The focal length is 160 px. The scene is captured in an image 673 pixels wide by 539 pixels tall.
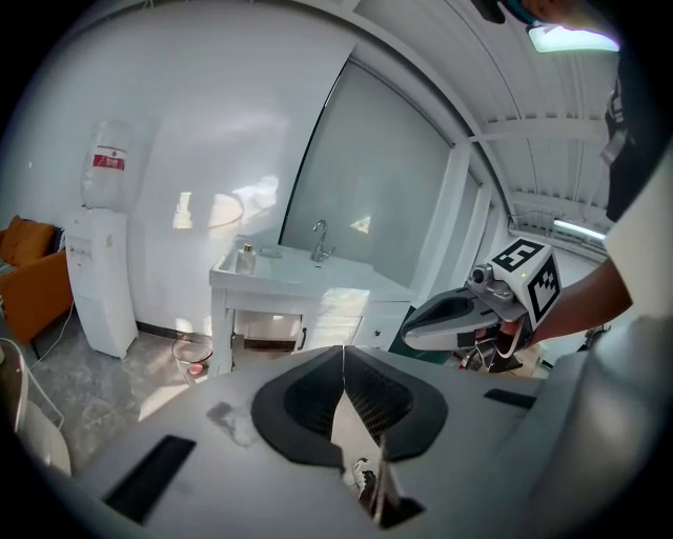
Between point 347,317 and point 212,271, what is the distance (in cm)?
56.1

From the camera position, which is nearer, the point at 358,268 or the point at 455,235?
the point at 358,268

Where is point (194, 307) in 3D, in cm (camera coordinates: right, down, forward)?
(-93.2, 25.0, 79.3)

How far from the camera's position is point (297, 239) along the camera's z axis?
110.3 cm

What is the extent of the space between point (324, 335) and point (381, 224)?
1.067m

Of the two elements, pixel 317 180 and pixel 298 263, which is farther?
pixel 317 180

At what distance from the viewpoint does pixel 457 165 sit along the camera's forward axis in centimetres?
142.5

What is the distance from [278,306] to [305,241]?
673 mm

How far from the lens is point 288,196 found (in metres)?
0.865

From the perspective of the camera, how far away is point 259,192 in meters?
0.789

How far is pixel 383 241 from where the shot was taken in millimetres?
1431

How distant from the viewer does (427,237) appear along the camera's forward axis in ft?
5.550

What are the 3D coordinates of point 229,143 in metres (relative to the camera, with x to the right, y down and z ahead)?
(-0.598, -0.684, 0.628)

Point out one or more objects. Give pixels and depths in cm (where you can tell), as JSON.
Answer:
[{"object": "white sink cabinet", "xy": [282, 283], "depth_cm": 50.4}, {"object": "red bowl", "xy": [196, 367]}, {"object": "water dispenser", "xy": [99, 285]}]

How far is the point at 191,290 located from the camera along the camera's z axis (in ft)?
2.504

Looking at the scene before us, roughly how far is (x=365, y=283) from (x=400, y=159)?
1.218 meters

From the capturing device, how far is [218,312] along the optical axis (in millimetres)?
460

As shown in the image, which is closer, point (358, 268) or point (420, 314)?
point (420, 314)
